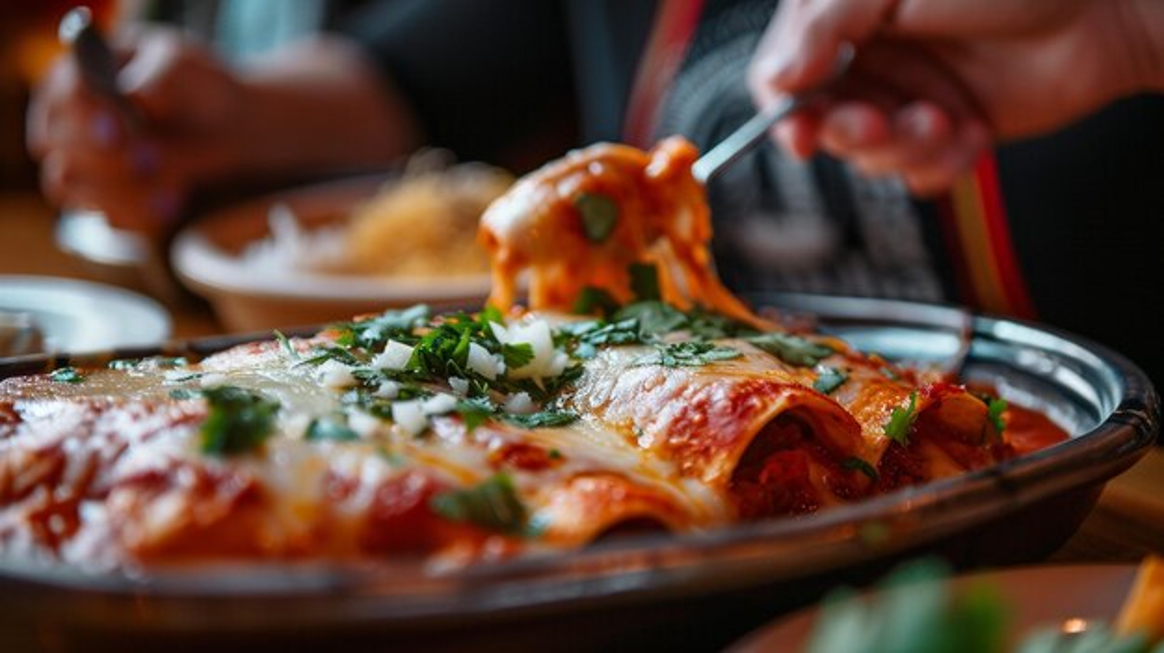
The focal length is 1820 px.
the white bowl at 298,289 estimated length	155 millimetres.
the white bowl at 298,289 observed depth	867 millimetres.
